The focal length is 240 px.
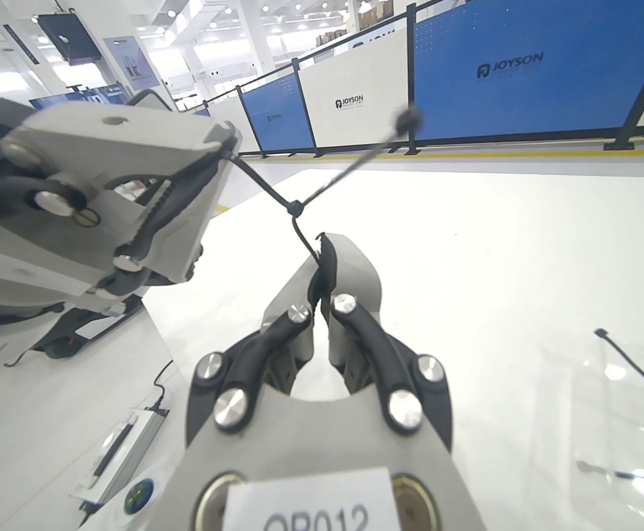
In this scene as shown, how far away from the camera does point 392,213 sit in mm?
410

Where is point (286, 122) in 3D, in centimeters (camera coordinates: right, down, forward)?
(-51.1, -177.2, 303.9)

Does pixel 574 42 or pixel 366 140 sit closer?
pixel 574 42

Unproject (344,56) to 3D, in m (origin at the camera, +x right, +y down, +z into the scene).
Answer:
(0.191, -1.912, 2.188)

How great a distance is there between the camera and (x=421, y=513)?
44 mm

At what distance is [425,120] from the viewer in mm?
2126

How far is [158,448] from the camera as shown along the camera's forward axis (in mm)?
854

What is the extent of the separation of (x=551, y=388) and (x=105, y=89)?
6162 mm

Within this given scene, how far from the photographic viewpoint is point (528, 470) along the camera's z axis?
0.450ft

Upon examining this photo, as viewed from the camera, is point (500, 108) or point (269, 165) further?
point (269, 165)

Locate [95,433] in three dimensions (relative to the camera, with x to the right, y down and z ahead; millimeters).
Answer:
(-993, 780, 957)

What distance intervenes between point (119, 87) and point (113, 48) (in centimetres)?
58.4

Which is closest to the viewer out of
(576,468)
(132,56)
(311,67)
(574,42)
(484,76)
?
(576,468)

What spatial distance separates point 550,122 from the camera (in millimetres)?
1655

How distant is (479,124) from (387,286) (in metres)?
2.328

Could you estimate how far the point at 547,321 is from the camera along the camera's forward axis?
0.675ft

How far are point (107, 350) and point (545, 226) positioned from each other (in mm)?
1956

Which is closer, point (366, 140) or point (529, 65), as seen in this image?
point (529, 65)

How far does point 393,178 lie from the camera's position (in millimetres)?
526

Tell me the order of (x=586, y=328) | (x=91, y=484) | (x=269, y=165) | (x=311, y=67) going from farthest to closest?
(x=269, y=165) → (x=311, y=67) → (x=91, y=484) → (x=586, y=328)

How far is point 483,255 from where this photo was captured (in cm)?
28.6

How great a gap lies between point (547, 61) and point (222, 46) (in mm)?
5785

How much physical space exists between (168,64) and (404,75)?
5.281m
